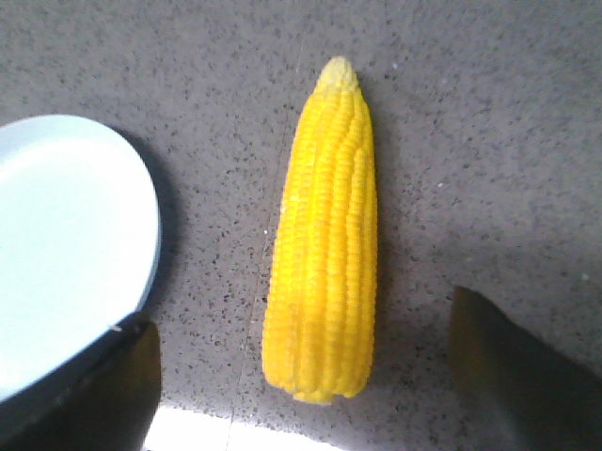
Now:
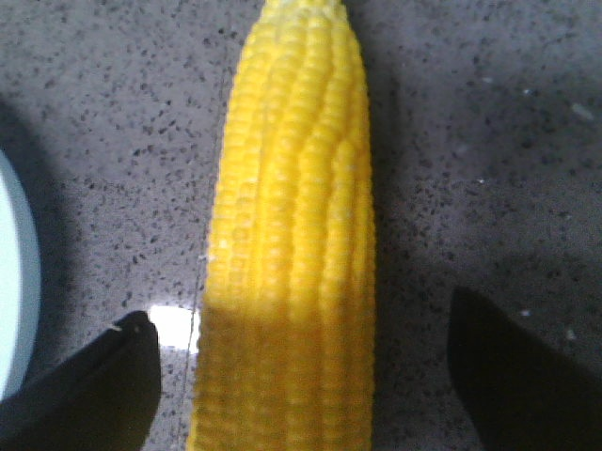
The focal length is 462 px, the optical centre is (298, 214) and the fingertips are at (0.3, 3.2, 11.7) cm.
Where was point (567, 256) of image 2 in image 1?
[492, 225]
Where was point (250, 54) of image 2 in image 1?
[309, 107]
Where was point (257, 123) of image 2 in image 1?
[313, 137]
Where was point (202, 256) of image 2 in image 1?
[267, 230]
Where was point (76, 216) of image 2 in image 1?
[186, 209]
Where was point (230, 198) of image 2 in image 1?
[297, 175]
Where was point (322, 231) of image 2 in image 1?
[348, 189]
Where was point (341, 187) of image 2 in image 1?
[359, 169]
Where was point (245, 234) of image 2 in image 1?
[306, 190]
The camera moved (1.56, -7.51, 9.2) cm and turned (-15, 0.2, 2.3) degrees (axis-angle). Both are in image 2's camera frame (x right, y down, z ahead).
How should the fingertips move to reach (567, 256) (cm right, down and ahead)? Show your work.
Same point in image 1: (492, 225)
Lens distortion: small
With the camera's turn undone = (492, 225) rotated by (15, -0.2, -2.3) degrees = (494, 94)
Parallax in y = 94 - 256 = -162 px
Pixels from centre = 94 - 214 = -120 px
Depth = (focal length * move down - pixels from centre * move ahead) / parallax = (462 * (-7.51) - (-120) * 9.2) / (-162) = (-3469.62 - (-1104)) / (-162) = -2365.62 / (-162) = 14.6 cm
Right of the camera = (x - centre x) * depth / focal length = (567 - 298) * 14.6 / 462 = 8.5 cm
Down from the camera = (y - centre y) * depth / focal length = (256 - 214) * 14.6 / 462 = 1.3 cm
From the fingertips = (right, down, depth) - fingertips = (8.5, 1.3, 14.6) - (0.3, 3.2, 11.7) = (8.2, -1.9, 2.9) cm
Would closing now pinch that exact spot? no
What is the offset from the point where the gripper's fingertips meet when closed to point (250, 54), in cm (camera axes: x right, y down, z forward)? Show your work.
Same point in image 1: (309, 107)
Lens distortion: small
With the camera's turn undone = (309, 107) rotated by (15, -0.2, -2.3) degrees = (301, -32)
Parallax in y = -32 - 54 = -86 px
Pixels from centre = -32 - 214 = -246 px
Depth = (focal length * move down - pixels from centre * move ahead) / parallax = (462 * (-7.51) - (-246) * 9.2) / (-86) = (-3469.62 - (-2263.2)) / (-86) = -1206.42 / (-86) = 14.0 cm
Right of the camera = (x - centre x) * depth / focal length = (250 - 298) * 14.0 / 462 = -1.5 cm
Down from the camera = (y - centre y) * depth / focal length = (54 - 214) * 14.0 / 462 = -4.8 cm
From the fingertips = (right, down, depth) - fingertips = (-1.5, -4.8, 14.0) - (0.3, 3.2, 11.7) = (-1.8, -8.0, 2.3) cm
Would closing now pinch that exact spot? no
